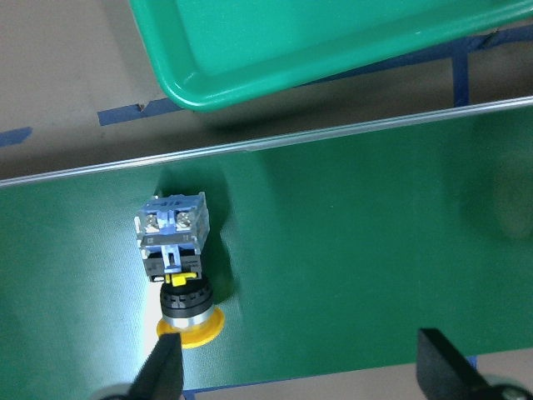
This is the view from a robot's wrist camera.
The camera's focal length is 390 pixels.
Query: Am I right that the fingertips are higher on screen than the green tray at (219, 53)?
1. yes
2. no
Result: 2
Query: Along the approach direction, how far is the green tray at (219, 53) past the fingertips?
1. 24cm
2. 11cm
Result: 2
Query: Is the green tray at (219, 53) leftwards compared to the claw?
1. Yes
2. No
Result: 1
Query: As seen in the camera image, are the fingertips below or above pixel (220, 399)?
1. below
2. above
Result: 2
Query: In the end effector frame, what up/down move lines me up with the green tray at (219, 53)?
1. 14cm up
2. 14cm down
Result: 1
